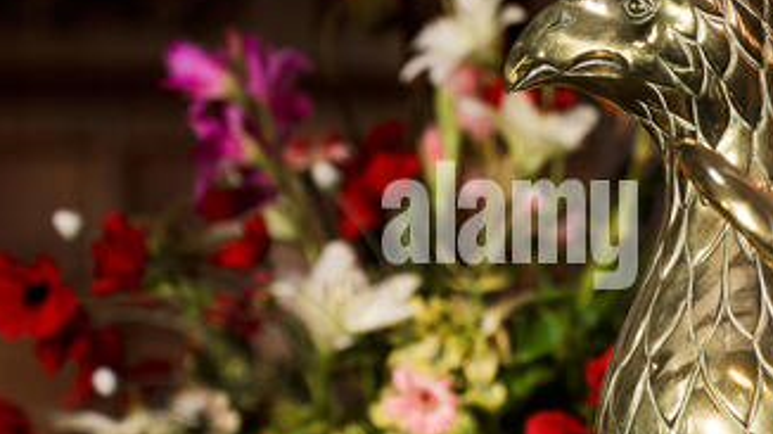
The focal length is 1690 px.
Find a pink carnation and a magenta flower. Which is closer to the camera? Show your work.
Pink carnation: pixel (423, 404), depth ≈ 123.2 cm
Magenta flower: pixel (238, 103), depth ≈ 136.0 cm
Depths: 123.2 < 136.0
Closer: pink carnation
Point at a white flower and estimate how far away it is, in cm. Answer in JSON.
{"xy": [345, 297], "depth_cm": 127.4}
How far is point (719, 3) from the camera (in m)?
0.93
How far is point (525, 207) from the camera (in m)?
1.31
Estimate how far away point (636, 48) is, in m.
0.94
